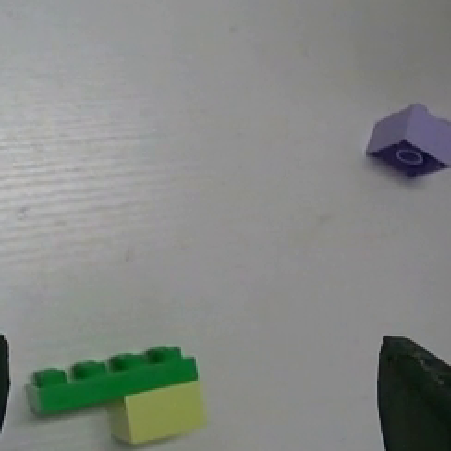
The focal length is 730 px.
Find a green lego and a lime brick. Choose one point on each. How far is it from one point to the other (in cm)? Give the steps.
Green lego: at (128, 374), depth ≈ 28.1 cm
Lime brick: at (169, 411), depth ≈ 28.6 cm
Offset across the image ≈ 2.2 cm
Depth offset = 28.6 - 28.1 = 0.5 cm
Distance = √(offset across the image² + depth offset²) = √(2.2² + 0.5²) = 2.3 cm
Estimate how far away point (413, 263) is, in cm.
37.8
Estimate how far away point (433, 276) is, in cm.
38.3
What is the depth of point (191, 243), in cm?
33.0
